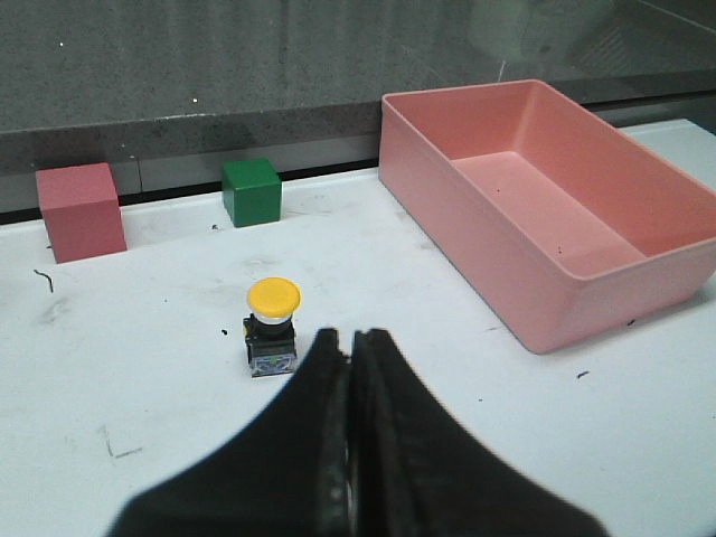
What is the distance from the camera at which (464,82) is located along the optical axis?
69.1 cm

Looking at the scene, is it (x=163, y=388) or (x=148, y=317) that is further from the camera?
(x=148, y=317)

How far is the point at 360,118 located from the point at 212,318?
0.286 metres

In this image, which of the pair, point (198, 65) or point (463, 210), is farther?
point (198, 65)

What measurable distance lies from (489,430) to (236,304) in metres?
0.232

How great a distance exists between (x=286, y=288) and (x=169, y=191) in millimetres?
248

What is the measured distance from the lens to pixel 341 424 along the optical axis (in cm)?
9.0

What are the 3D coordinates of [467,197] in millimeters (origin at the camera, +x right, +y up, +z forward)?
(99, 42, 500)

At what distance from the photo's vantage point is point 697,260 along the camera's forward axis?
48.1 cm

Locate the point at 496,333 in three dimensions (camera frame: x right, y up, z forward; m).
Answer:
(0.122, -0.081, 0.491)

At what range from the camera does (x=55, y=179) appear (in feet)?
1.579

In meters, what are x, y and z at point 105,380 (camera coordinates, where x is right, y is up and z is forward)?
(-0.186, -0.101, 0.406)

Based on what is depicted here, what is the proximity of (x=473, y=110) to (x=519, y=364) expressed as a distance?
339mm

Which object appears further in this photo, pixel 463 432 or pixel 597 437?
pixel 597 437

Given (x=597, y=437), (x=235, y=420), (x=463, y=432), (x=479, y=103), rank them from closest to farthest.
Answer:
(x=463, y=432) < (x=235, y=420) < (x=597, y=437) < (x=479, y=103)

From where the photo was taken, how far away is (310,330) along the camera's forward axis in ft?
1.536

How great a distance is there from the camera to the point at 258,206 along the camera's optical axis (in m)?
0.552

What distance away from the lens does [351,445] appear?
11.1 cm

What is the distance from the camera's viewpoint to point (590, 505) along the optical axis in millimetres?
381

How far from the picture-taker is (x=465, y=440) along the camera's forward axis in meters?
0.077

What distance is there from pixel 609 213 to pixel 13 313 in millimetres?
612

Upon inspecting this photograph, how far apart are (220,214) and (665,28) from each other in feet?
2.980

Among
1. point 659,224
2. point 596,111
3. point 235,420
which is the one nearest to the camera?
point 235,420
